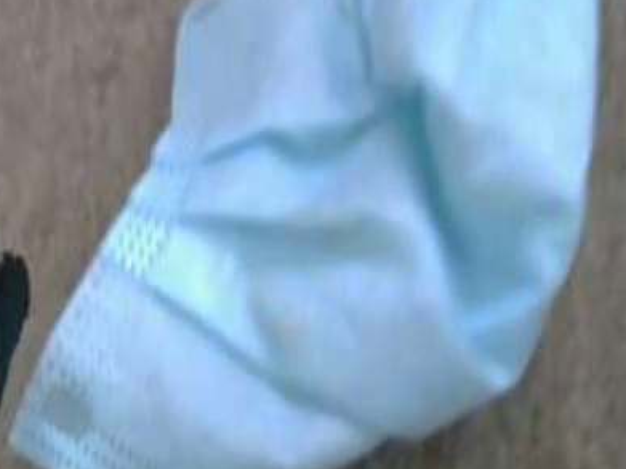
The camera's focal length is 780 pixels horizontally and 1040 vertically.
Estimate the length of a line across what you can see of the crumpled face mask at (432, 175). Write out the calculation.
Physical span: about 8.0 cm
Opposite edges: (174, 68), (579, 237)
Span in the image = sqrt((579 - 174)^2 + (237 - 68)^2) = 439 px
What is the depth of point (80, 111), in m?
0.171
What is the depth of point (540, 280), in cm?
12.3
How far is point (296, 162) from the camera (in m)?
0.134
